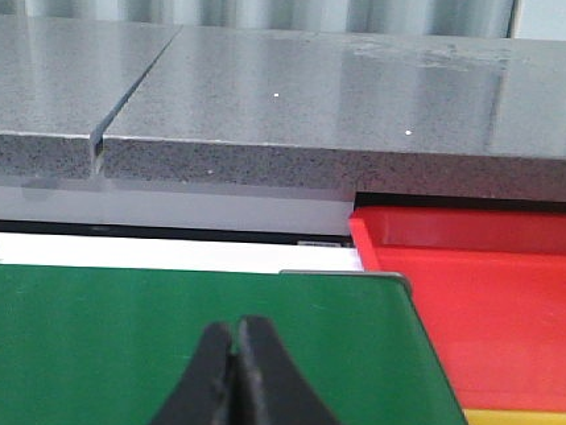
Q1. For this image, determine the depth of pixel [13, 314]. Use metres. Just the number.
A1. 0.332

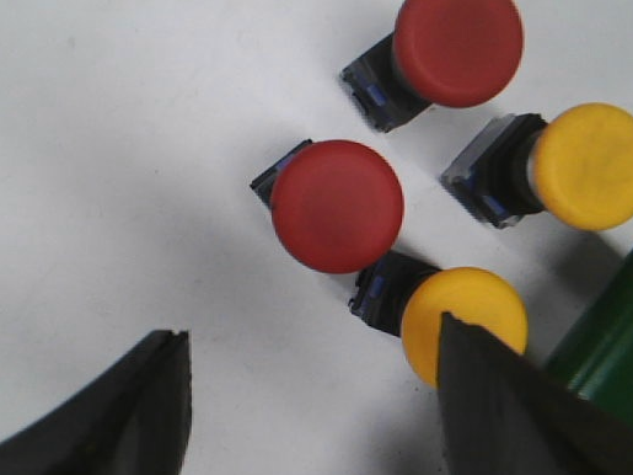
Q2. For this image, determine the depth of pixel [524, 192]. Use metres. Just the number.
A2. 0.204

